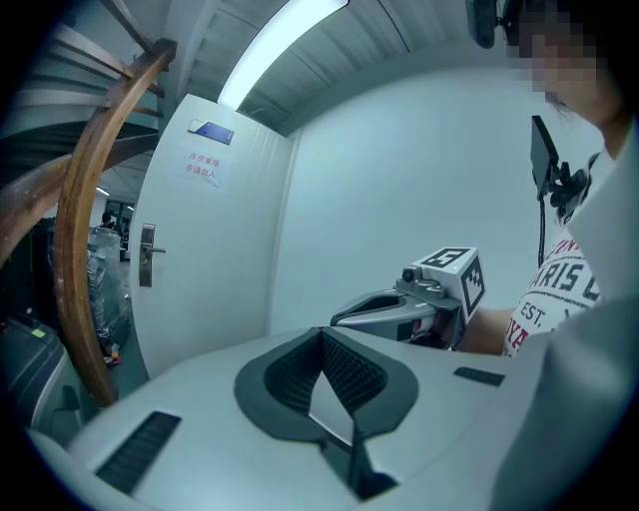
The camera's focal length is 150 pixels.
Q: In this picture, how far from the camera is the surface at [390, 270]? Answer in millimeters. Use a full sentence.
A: The distance between the lens and the surface at [390, 270] is 595 millimeters.
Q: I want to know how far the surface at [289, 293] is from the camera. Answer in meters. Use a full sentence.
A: The distance between the lens and the surface at [289, 293] is 0.965 meters.
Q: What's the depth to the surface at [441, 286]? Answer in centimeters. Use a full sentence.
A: Along the camera's viewing axis, the surface at [441, 286] is 14.1 centimeters out.
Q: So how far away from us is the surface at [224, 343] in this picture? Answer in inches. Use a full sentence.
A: The estimated depth of the surface at [224, 343] from the camera is 33.6 inches.
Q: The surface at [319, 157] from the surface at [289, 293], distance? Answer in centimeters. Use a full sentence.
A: The estimated distance from the surface at [289, 293] to the surface at [319, 157] is 94.8 centimeters.
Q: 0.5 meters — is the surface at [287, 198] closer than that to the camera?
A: No
